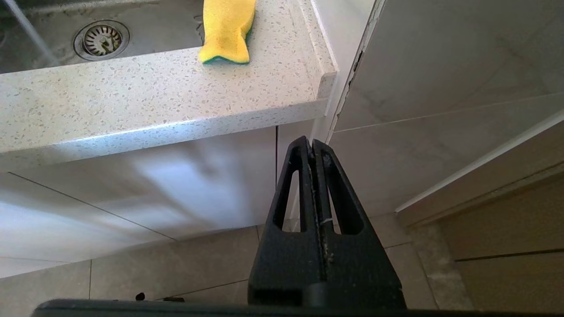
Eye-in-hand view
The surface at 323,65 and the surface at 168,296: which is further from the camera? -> surface at 168,296
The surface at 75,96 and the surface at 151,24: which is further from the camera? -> surface at 151,24
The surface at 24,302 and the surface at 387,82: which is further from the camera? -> surface at 24,302
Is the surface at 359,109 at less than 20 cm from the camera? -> nope
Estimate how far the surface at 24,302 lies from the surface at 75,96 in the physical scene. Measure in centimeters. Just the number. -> 123.7
